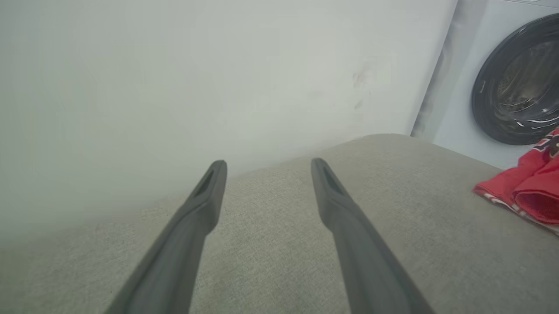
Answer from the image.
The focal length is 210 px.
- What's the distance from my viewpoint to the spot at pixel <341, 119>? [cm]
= 66.0
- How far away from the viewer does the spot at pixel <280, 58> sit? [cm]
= 46.1
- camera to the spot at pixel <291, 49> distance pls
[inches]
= 18.5
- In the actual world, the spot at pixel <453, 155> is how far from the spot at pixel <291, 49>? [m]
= 0.406
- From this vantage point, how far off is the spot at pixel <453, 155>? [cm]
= 42.8
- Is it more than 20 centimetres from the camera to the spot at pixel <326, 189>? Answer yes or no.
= No
